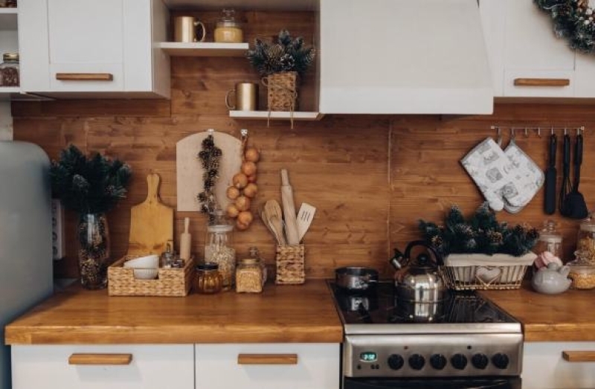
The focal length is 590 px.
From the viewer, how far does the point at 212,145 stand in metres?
2.52

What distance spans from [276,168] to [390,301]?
2.47 ft

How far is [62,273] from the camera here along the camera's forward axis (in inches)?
101

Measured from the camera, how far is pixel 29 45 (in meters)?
2.12

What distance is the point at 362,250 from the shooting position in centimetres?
261

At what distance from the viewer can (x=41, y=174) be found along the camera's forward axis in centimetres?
227

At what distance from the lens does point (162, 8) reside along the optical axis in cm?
234

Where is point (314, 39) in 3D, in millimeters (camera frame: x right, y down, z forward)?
(73, -646, 2457)

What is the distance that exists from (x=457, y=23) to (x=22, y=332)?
1828mm

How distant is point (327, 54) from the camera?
2088 mm

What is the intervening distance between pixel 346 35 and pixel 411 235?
0.96 meters

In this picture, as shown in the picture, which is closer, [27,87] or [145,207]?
[27,87]

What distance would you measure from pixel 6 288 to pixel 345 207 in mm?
1360

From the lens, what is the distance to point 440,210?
262 centimetres

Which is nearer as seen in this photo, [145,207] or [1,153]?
[1,153]

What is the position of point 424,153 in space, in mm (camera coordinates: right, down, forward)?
(559, -180, 2609)

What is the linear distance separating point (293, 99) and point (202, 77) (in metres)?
0.47

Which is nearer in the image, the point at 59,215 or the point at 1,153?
the point at 1,153

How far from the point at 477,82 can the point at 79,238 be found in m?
1.64

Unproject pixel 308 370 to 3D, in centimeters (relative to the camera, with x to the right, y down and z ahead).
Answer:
(4, 59, 197)

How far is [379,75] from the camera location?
81.5 inches
